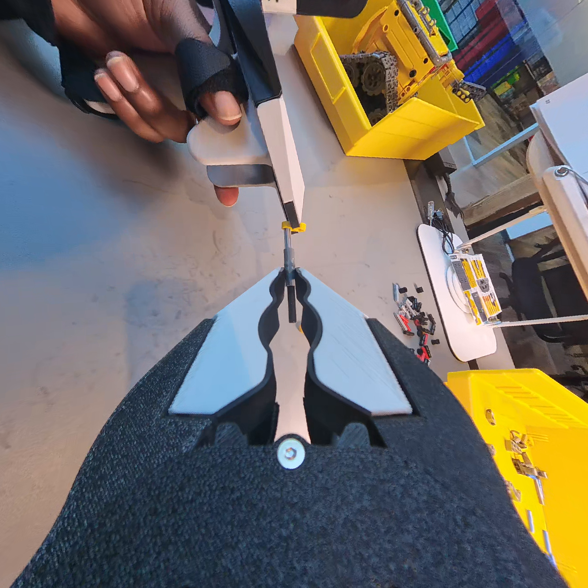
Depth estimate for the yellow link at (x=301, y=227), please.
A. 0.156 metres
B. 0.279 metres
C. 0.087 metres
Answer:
A
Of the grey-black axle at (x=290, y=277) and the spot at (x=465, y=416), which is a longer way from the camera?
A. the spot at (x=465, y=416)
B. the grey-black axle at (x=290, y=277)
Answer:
B
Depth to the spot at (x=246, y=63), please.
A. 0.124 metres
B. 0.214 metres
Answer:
A
